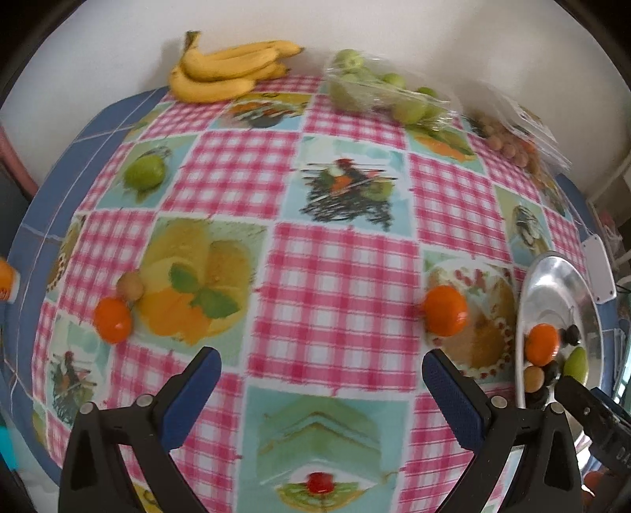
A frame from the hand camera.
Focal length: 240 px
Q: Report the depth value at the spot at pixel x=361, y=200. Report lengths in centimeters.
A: About 21.1 centimeters
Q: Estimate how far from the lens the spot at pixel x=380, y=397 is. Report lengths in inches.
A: About 6.0 inches
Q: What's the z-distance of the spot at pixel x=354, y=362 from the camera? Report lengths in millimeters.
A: About 161 millimeters
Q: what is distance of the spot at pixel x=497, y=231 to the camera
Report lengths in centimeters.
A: About 21.5 centimeters
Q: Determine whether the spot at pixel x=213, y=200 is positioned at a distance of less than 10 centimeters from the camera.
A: Nope
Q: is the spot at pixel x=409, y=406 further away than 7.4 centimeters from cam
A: Yep
